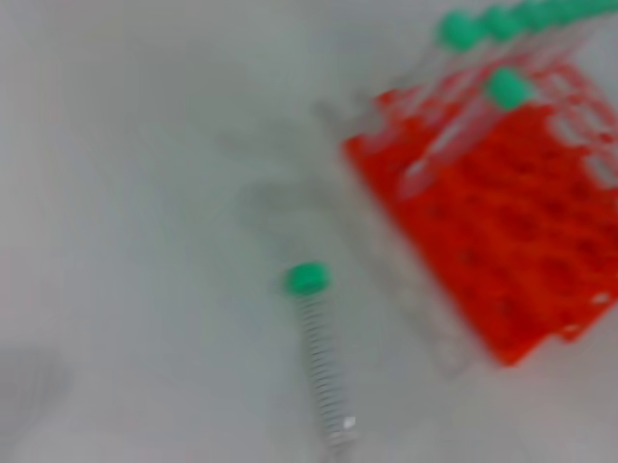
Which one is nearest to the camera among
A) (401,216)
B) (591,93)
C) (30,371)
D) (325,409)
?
(30,371)

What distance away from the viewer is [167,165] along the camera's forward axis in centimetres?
32.6

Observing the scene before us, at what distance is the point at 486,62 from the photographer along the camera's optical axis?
331 millimetres

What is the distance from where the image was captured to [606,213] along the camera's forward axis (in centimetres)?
37.7

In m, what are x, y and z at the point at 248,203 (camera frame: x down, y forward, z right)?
(-0.018, 0.337, -0.031)

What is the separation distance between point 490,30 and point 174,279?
8.31 inches

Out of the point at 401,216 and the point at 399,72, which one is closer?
the point at 401,216

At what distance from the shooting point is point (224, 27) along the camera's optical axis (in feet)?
1.295

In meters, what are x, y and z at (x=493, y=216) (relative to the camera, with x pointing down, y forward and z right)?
(-0.010, 0.337, 0.109)

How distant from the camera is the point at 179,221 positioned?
1.028 ft

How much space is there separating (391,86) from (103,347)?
0.281 meters

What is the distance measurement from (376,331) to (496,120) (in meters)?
0.131

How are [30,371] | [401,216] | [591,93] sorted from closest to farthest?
[30,371] < [401,216] < [591,93]

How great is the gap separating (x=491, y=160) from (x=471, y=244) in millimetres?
56

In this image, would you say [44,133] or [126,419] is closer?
[126,419]

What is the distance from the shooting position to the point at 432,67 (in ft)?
1.031

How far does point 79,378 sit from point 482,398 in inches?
8.68

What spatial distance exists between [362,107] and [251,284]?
16.8cm

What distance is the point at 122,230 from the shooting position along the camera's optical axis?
0.977ft

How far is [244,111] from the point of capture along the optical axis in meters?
0.368

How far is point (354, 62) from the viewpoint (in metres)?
0.433

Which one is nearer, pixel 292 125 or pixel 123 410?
pixel 123 410

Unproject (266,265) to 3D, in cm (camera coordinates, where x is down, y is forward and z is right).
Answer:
(1.7, 32.3, -2.0)
